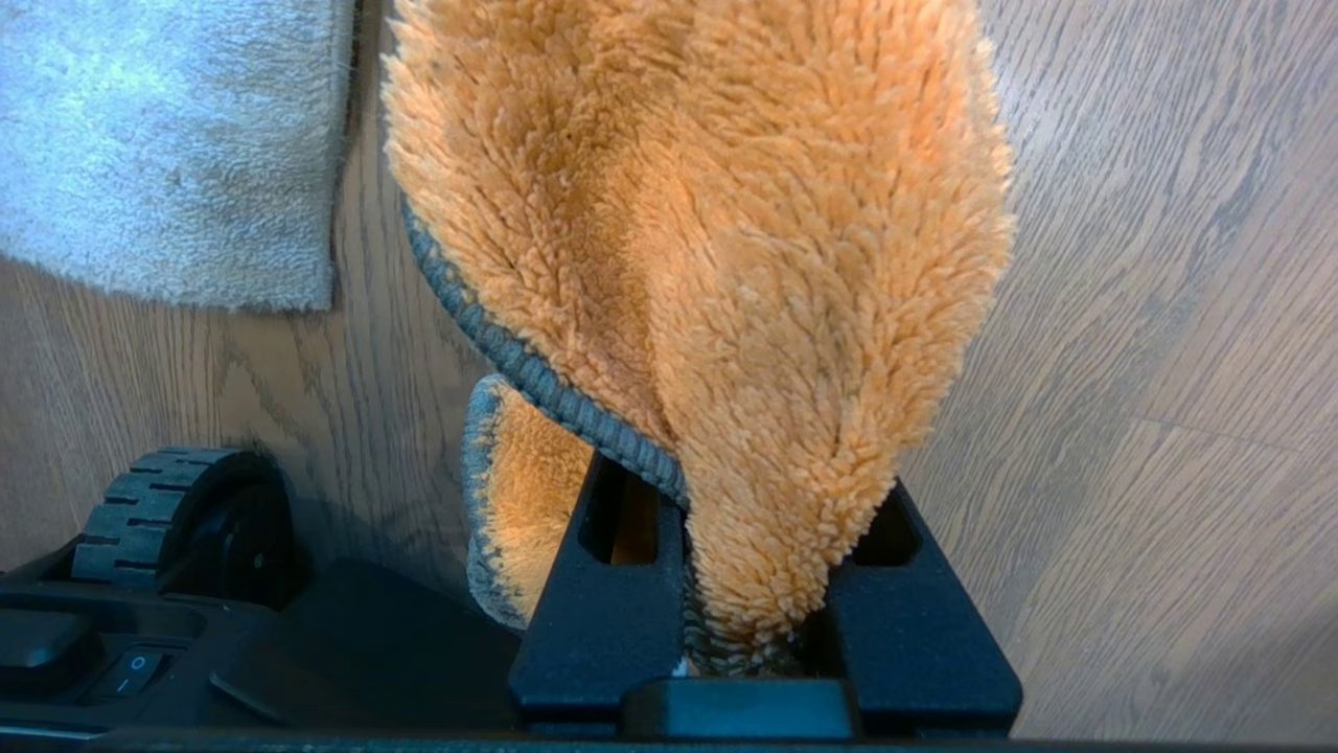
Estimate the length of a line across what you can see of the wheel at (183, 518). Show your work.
Actual span ≈ 13.1 cm
Edge pixels: (93, 509), (291, 530)
Apparent span = √((291 - 93)² + (530 - 509)²) = 199 px
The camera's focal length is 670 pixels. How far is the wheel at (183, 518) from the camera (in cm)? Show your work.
Depth = focal length × actual span / apparent span = 670 × 13.1 / 199 = 44.1 cm
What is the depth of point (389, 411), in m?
0.479
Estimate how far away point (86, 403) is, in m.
0.485
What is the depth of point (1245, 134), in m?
0.388
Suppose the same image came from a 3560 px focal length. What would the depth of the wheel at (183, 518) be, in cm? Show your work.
Depth = focal length × actual span / apparent span = 3560 × 13.1 / 199 = 234.4 cm
